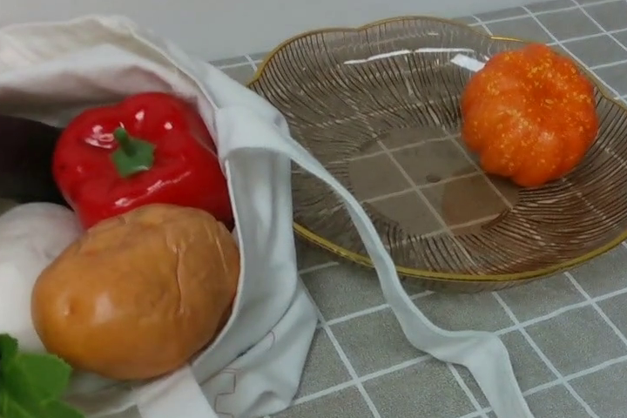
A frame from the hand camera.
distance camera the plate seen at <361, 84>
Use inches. 20.8 in
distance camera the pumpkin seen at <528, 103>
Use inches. 18.0 in
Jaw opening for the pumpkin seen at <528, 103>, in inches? 3.2 in
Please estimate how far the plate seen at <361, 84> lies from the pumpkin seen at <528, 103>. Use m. 0.124 m
